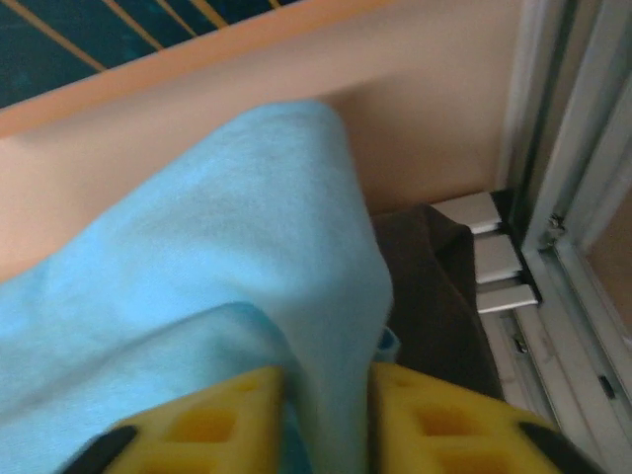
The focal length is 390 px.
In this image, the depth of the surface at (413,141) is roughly 0.19 metres.
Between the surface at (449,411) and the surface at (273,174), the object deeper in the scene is the surface at (273,174).
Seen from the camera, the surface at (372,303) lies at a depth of 0.09 metres.
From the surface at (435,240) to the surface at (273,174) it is 0.07 metres.
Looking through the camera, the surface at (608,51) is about 0.13 metres away.
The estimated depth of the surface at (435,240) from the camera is 0.15 metres.
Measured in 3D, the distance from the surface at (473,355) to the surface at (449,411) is 0.06 metres.
